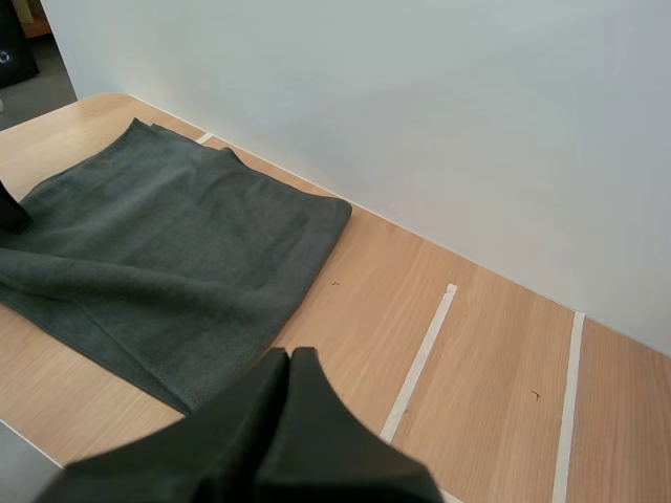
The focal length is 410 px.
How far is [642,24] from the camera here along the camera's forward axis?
0.33 m

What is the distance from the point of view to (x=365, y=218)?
58.8 centimetres

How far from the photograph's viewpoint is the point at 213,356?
405mm

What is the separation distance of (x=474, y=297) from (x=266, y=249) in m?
0.27

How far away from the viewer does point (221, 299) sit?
0.45 m

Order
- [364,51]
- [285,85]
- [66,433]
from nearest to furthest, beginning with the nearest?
[66,433] → [364,51] → [285,85]

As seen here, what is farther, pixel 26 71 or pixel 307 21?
pixel 26 71

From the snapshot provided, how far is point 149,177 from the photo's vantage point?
0.56 m

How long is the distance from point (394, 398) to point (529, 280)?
0.854 feet

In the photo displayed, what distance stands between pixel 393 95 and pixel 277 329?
11.67 inches

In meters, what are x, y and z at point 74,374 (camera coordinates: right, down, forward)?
(-0.243, 0.110, 0.371)

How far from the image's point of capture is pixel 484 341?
0.48 metres

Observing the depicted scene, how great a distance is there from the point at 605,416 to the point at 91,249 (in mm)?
603

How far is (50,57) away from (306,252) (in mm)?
2354

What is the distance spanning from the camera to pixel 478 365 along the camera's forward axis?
45.4 centimetres

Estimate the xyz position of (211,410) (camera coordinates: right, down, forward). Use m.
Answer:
(-0.023, 0.029, 0.075)

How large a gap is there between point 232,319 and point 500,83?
369 millimetres

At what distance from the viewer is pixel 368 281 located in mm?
509

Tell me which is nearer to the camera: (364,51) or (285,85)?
(364,51)

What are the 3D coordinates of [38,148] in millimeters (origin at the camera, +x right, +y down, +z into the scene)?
(-425, -152, 571)

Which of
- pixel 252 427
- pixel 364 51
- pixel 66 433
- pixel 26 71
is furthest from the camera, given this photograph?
pixel 26 71

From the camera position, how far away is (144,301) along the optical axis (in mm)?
431

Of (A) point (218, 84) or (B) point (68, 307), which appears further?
(A) point (218, 84)
